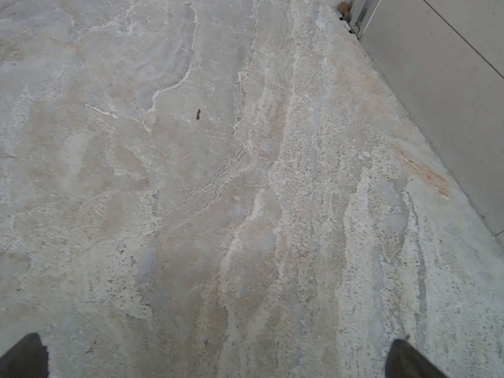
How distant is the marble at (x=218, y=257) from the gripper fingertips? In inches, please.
3.5 in.
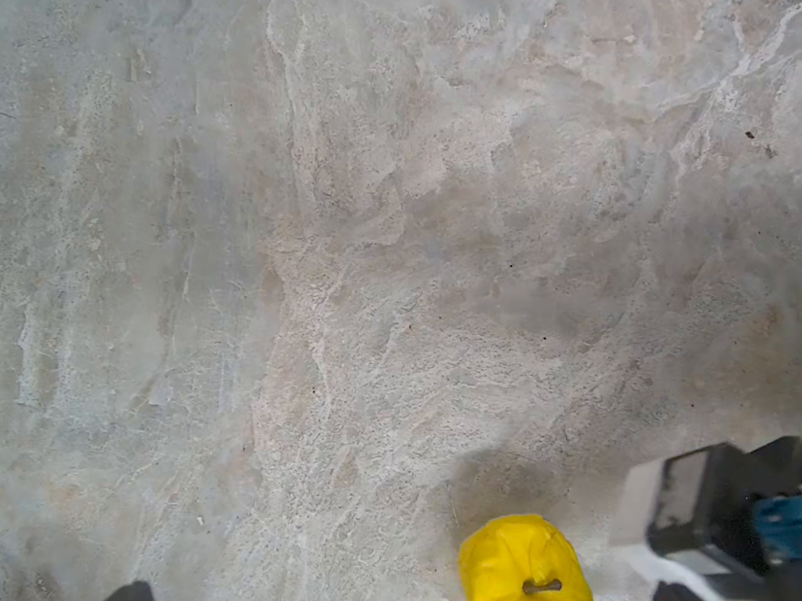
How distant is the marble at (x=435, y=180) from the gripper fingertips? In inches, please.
11.9 in.
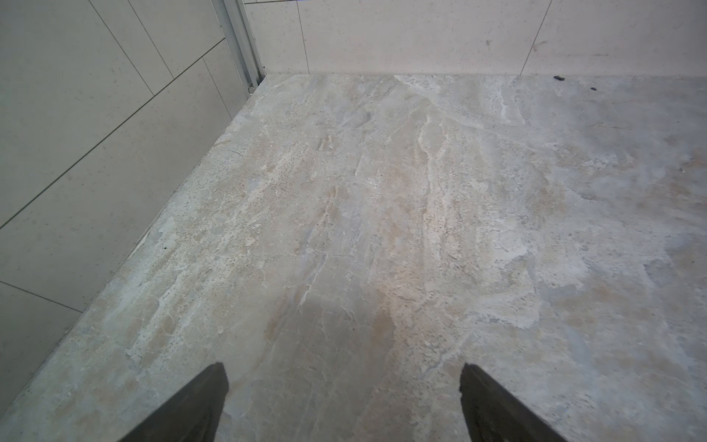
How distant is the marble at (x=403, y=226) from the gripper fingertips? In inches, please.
4.9 in.
